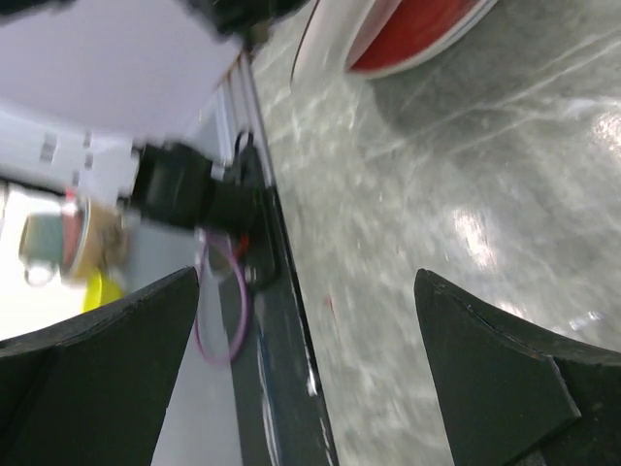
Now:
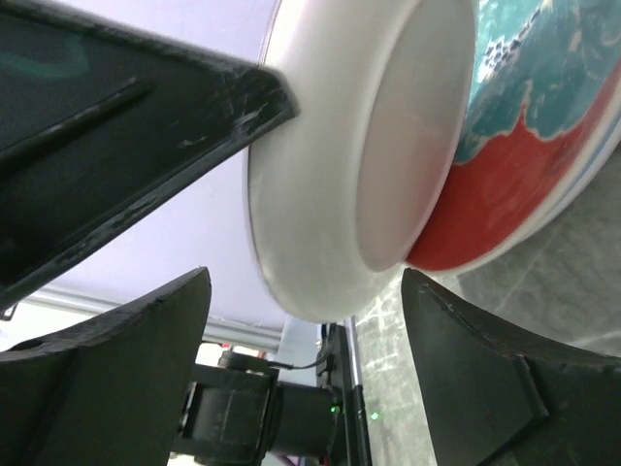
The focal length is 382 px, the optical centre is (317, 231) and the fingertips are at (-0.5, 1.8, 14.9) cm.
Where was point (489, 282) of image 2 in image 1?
[399, 90]
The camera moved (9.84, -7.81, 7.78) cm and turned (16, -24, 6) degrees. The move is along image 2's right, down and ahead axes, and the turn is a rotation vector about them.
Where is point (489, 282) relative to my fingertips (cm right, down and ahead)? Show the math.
In image 1: (399, 90)
Lens distortion: small
Without the rotation = (399, 90) rotated by (-16, 24, -6) degrees = (569, 171)
Disparity in y = 171 - 282 = -111 px
Pixels from centre = 171 - 231 = -60 px
Depth = (focal length · move down - pixels from centre · move ahead) / disparity = (382 · (-7.81) - (-60) · 7.78) / (-111) = (-2983.42 - (-466.8)) / (-111) = -2516.62 / (-111) = 22.7 cm
Right of the camera = (x - centre x) · depth / focal length = (489 - 317) · 22.7 / 382 = 10.2 cm
Down from the camera = (y - centre y) · depth / focal length = (282 - 231) · 22.7 / 382 = 3.0 cm
From the fingertips = (right, down, depth) - fingertips = (10.2, 3.0, 22.7) - (-0.5, 1.8, 14.9) = (10.7, 1.2, 7.8) cm
Between the fingers? no
